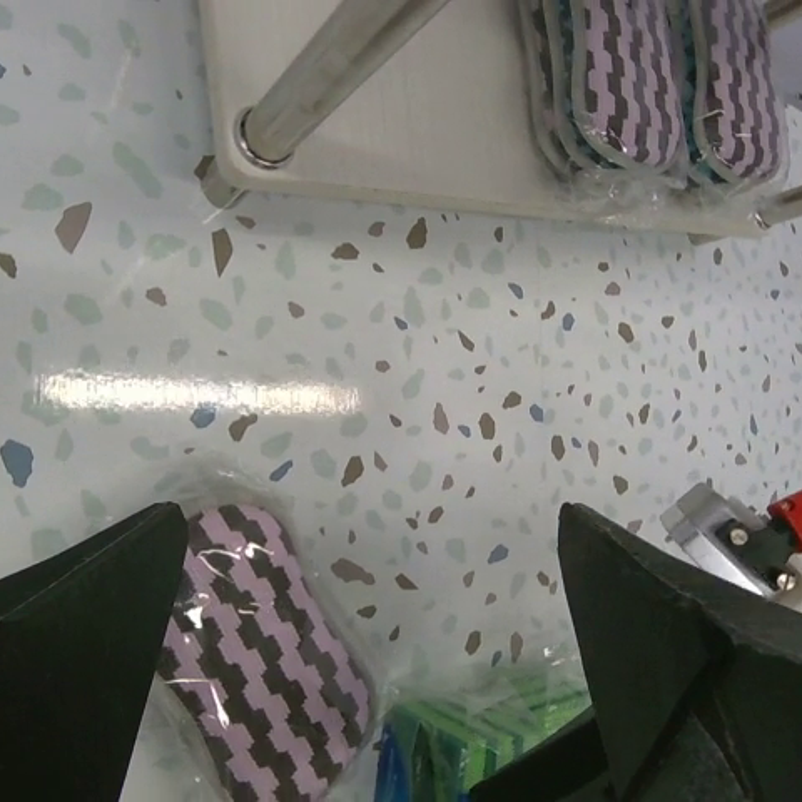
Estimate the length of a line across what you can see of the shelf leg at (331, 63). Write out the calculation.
Actual span ≈ 2.3 cm
Endpoints: (310, 41), (356, 88)
Span in the image = √((356 - 310)² + (88 - 41)²) = 66 px
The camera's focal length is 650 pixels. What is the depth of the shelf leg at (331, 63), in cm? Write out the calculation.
Depth = focal length · actual span / span in the image = 650 · 2.3 / 66 = 22.7 cm
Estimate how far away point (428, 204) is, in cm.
36.7
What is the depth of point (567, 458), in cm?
49.6
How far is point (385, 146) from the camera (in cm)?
34.3
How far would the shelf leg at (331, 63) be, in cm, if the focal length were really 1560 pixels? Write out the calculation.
Depth = focal length · actual span / span in the image = 1560 · 2.3 / 66 = 54.4 cm
